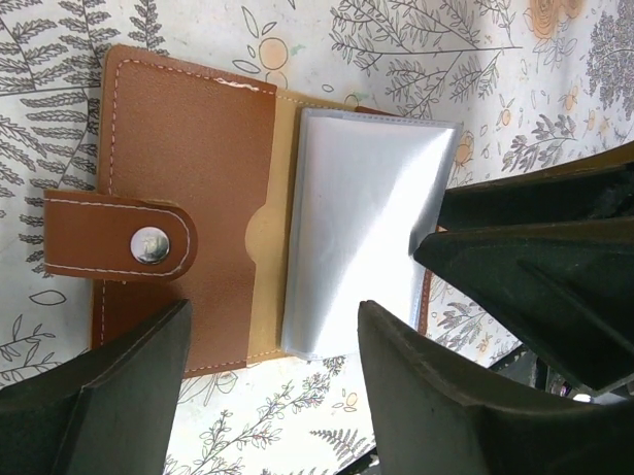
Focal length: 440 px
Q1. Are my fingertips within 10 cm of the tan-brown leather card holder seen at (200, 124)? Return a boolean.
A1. True

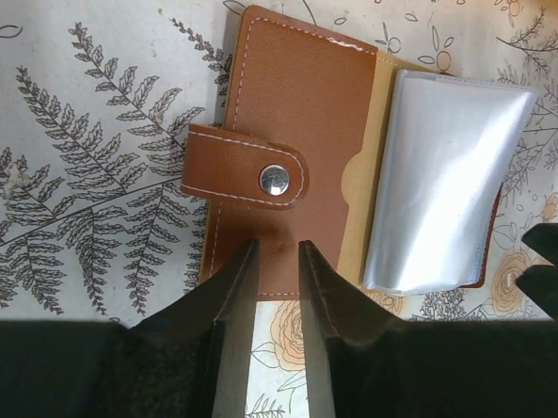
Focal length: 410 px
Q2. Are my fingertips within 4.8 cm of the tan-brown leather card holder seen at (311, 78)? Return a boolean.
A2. False

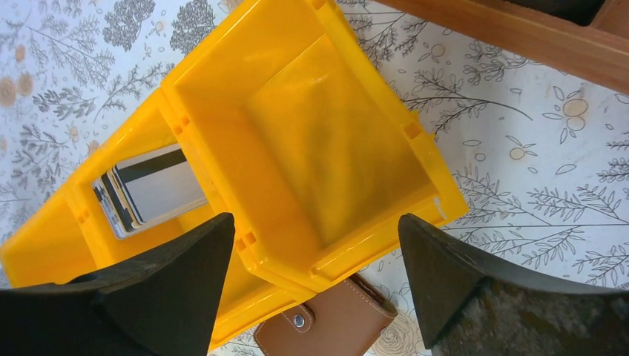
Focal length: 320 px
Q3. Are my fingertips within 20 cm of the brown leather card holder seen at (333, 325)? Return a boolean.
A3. True

